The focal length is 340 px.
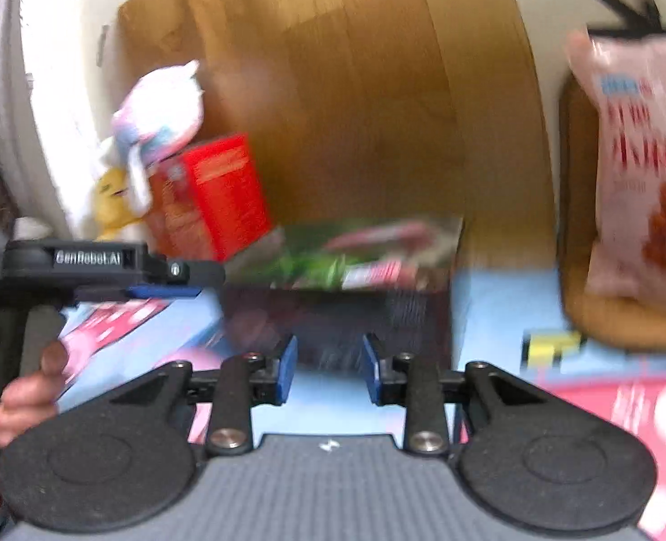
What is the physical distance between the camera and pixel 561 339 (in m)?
0.220

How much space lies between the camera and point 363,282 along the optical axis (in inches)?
8.39

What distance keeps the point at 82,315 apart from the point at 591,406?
0.696 metres

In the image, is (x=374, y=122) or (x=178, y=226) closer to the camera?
(x=374, y=122)

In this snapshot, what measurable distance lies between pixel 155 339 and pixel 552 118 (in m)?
0.509

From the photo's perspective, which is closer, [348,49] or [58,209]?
[348,49]

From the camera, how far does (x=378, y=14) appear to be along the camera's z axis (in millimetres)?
274

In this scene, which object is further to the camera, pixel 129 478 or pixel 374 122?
pixel 374 122

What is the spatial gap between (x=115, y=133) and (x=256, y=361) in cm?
45.0

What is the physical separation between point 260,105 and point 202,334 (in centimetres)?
30.4

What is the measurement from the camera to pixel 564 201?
0.969ft

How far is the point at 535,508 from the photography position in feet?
0.115

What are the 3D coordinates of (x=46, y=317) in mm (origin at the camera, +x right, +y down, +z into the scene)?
(-169, 29, 144)

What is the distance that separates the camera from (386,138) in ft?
1.151

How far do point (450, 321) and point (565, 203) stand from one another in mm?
226

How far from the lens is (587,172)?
0.255m

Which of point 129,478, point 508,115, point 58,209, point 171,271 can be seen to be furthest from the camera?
point 58,209

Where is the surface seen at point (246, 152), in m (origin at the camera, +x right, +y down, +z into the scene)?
(-0.114, -0.154, 0.412)

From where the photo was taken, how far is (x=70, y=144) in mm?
602

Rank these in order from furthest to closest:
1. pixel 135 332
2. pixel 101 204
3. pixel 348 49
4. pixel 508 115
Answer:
1. pixel 101 204
2. pixel 135 332
3. pixel 348 49
4. pixel 508 115

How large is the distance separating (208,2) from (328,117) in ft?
0.908

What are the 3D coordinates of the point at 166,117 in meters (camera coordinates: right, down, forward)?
(-0.221, -0.203, 0.374)

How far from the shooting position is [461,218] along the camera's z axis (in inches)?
11.10
